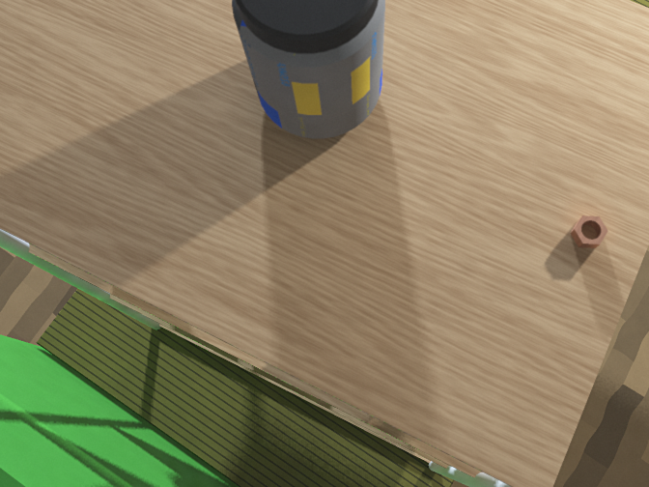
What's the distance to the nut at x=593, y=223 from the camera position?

The nut at x=593, y=223 appears at a camera distance of 386 millimeters.

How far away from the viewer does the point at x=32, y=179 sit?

Relative to the camera, the point at x=32, y=179 sits at a depth of 417 millimeters.

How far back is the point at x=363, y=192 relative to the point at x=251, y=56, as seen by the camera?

The depth gap between the point at x=251, y=56 and the farther point at x=363, y=192 is 55 millimeters.

